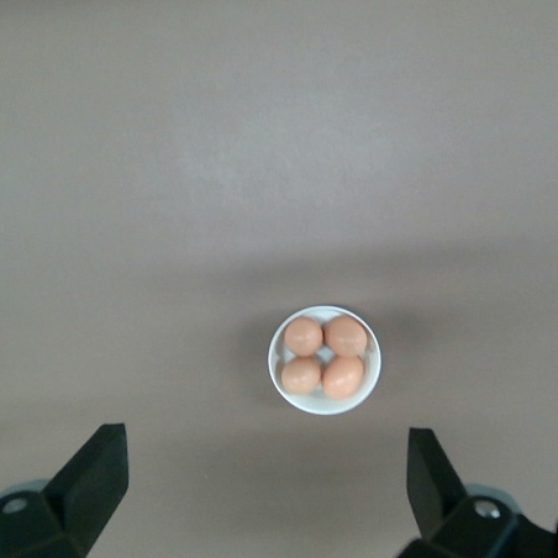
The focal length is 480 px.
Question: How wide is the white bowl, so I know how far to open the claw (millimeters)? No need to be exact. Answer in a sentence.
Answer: The width across the white bowl works out to 121 mm.

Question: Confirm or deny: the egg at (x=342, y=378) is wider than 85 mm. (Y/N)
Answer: N

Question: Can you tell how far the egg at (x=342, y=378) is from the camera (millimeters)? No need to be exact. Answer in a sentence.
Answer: From where the picture was taken, the egg at (x=342, y=378) is about 509 mm away.

